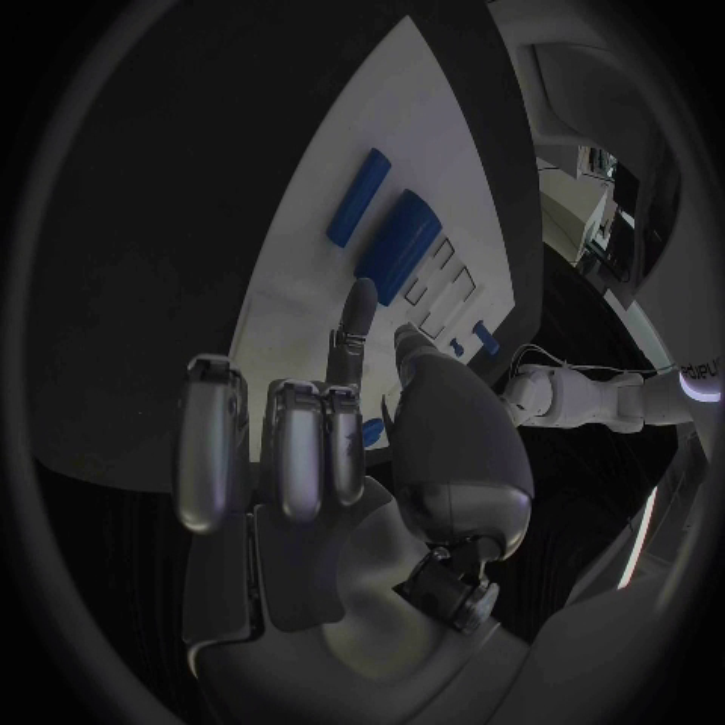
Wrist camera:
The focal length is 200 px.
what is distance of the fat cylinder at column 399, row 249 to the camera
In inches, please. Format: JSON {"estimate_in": 4.6}
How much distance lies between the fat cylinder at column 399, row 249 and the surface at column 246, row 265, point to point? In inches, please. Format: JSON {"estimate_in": 3.8}
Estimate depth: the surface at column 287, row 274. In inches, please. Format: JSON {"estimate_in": 5.0}
